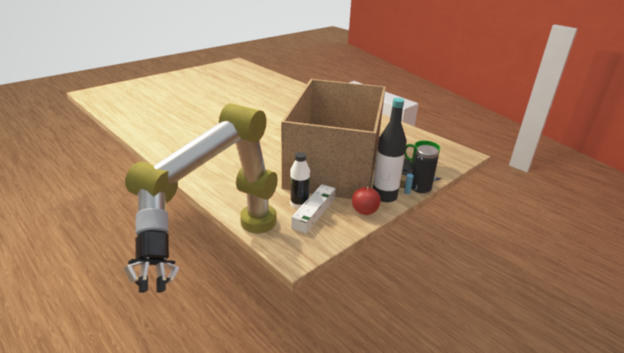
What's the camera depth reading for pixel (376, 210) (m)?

1.17

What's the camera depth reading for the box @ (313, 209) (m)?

1.14

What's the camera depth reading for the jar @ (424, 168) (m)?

1.24

